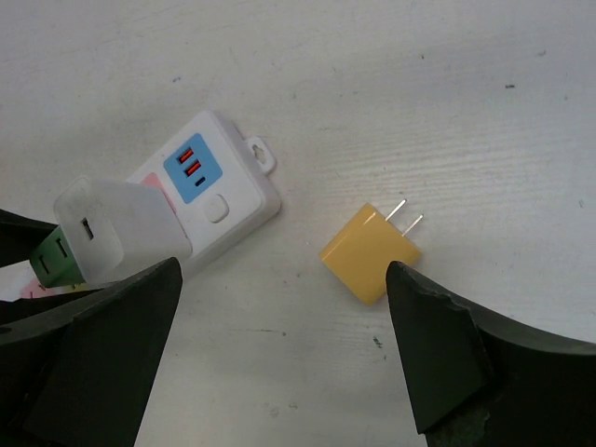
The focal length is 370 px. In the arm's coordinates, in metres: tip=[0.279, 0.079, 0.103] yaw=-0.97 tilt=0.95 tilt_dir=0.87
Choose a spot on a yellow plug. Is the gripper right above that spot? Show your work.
Yellow plug: pixel (372, 254)
Where the gripper would land: (324, 260)
Offset right in the picture ≈ 0.027 m
Offset up in the picture ≈ 0.004 m
Picture right, in the arm's axes = (cos(yaw), sin(yaw)) = (cos(-0.97), sin(-0.97)) = (0.565, -0.825)
Picture up, in the arm's axes = (-sin(yaw), cos(yaw)) = (0.825, 0.565)
Move = offset right * picture right + offset up * picture up = 0.027 * (0.565, -0.825) + 0.004 * (0.825, 0.565) = (0.019, -0.020) m
New position = tip + move = (0.279, 0.079) + (0.019, -0.020) = (0.298, 0.059) m
Length of the move = sqrt(0.019^2 + (-0.020)^2) = 0.028 m
Lined up (within 0.02 m)? 0.028 >= 0.02, so no
